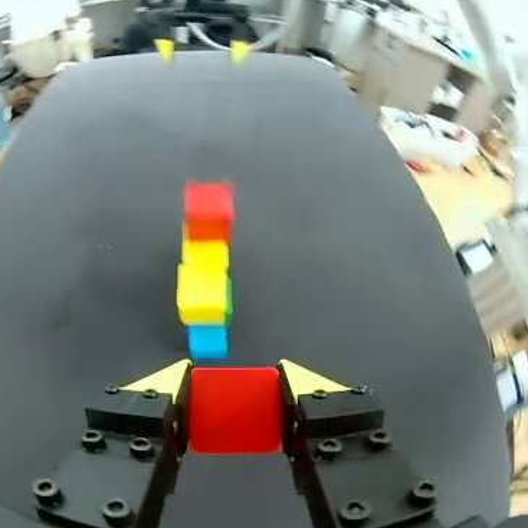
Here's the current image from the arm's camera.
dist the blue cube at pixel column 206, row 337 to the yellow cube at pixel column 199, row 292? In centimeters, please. 6.0 centimeters
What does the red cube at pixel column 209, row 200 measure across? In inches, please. 1.2 inches
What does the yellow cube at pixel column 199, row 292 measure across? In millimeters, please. 32 millimeters
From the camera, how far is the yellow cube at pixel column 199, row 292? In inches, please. 7.7 inches
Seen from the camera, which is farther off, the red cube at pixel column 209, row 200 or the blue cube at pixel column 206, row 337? the blue cube
